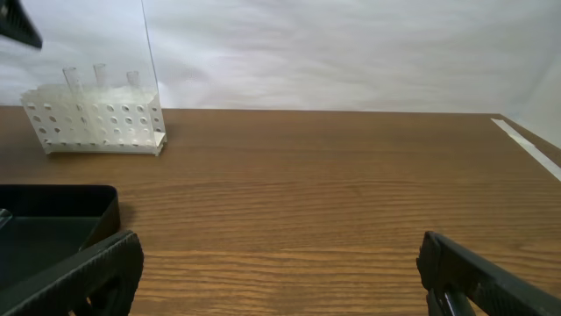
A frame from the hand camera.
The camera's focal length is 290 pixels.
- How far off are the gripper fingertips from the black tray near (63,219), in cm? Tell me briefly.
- Close to 34cm.
